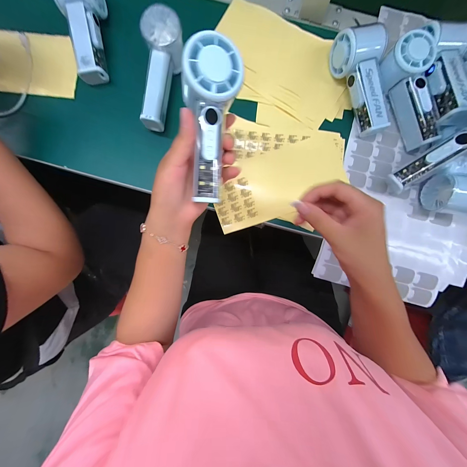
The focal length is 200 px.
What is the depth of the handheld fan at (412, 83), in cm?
30.2
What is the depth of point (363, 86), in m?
0.28
